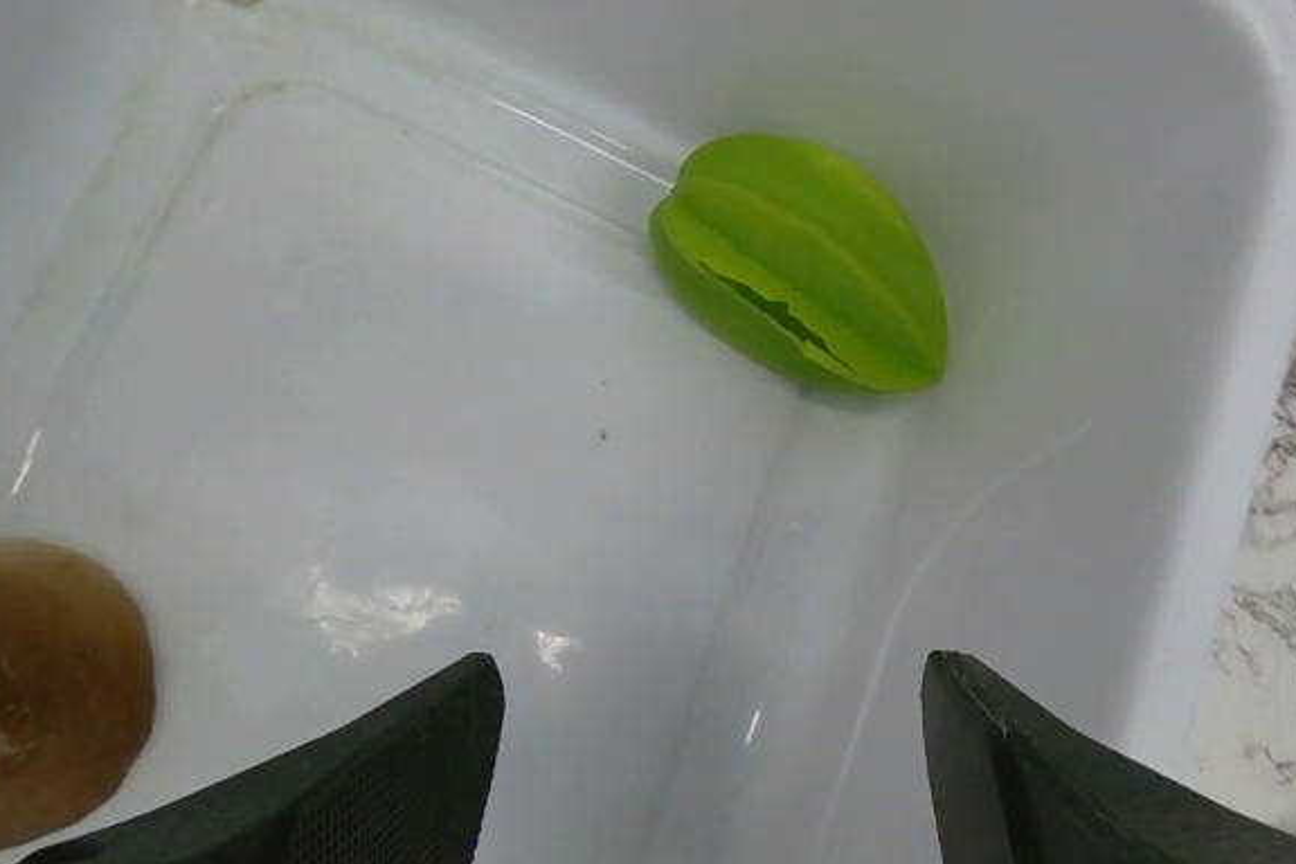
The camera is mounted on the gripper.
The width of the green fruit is 6.3 cm.
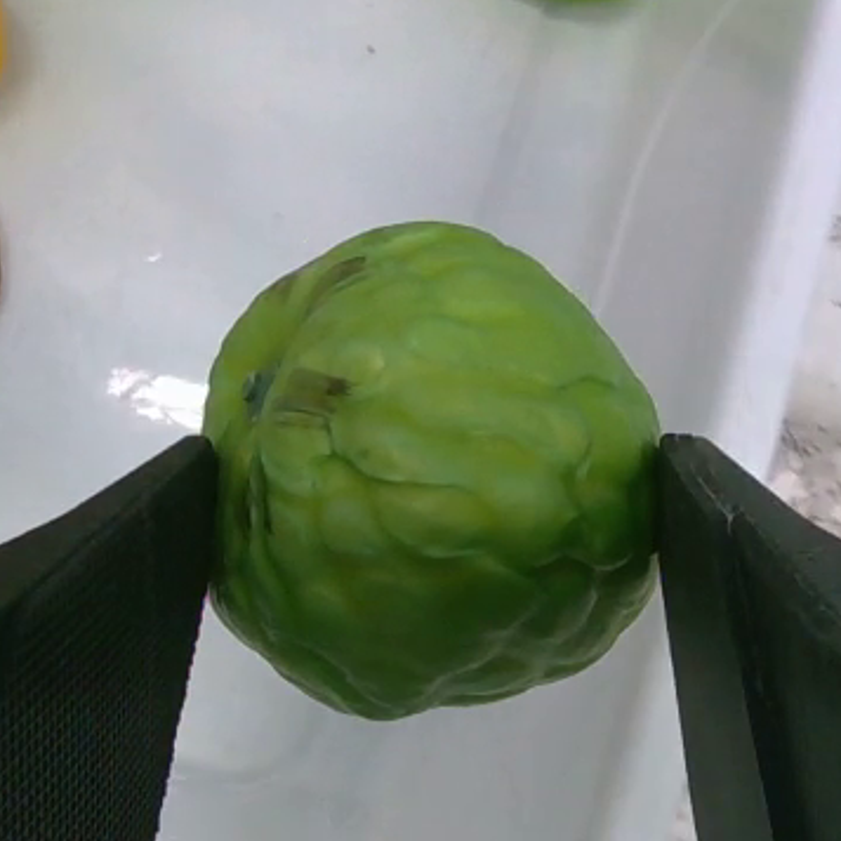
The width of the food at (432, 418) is 5.6 cm.
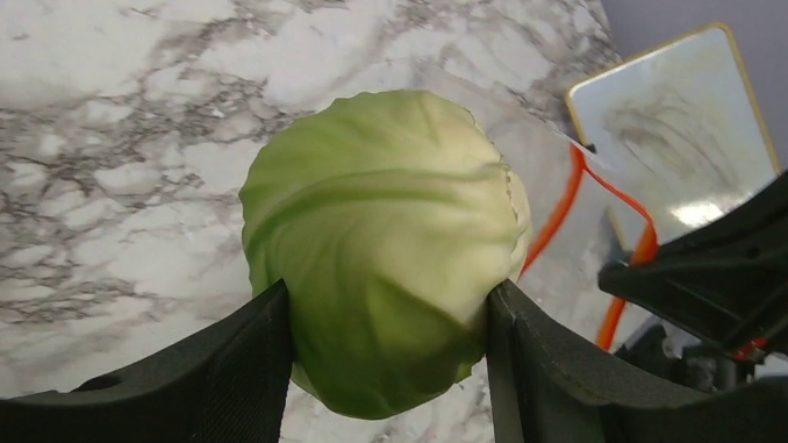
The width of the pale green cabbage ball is 6.8 cm.
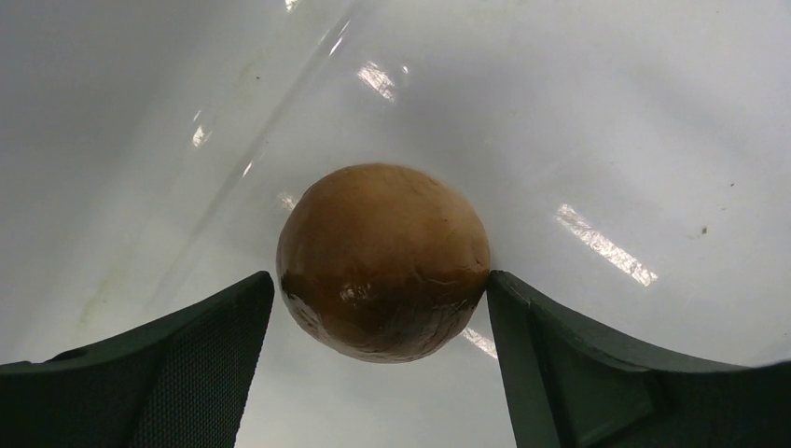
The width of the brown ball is 6.9 cm.
